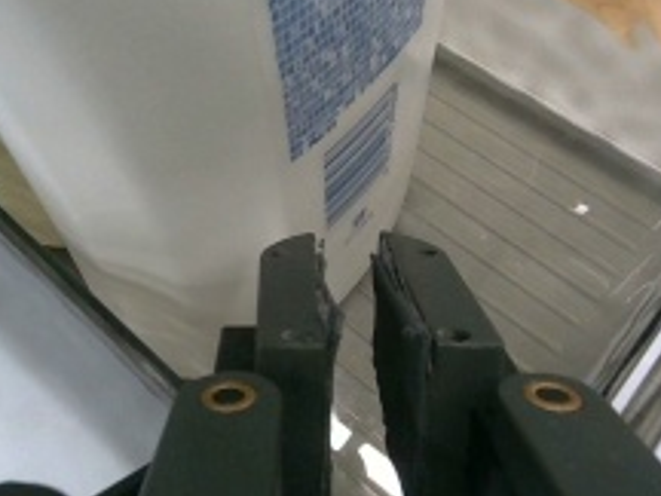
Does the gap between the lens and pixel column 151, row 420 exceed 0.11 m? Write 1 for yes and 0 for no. 1
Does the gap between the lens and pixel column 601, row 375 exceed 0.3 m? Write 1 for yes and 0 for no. 0
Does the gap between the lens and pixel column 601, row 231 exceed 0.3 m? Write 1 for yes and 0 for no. 0
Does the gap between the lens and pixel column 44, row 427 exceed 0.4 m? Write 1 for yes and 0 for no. 0
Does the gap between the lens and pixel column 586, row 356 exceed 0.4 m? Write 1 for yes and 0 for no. 0
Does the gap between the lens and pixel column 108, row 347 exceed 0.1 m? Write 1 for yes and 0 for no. 1
